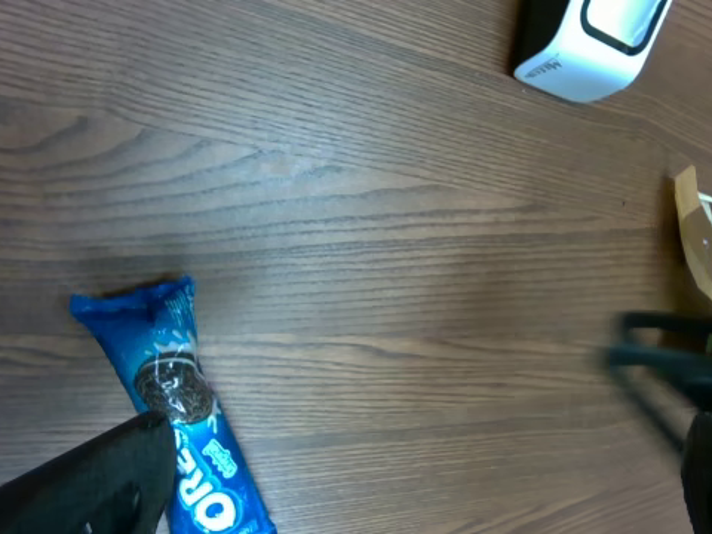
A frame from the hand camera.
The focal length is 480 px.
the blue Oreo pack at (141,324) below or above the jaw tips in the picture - Above.
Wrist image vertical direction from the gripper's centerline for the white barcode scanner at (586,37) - Up.
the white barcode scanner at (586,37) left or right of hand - Right.
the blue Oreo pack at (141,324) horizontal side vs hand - Left.
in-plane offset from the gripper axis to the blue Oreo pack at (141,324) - 152 mm left / 69 mm down.
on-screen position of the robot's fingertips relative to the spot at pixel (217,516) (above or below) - Above.
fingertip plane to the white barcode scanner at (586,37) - 308 mm.
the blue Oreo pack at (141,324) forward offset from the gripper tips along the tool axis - 149 mm.
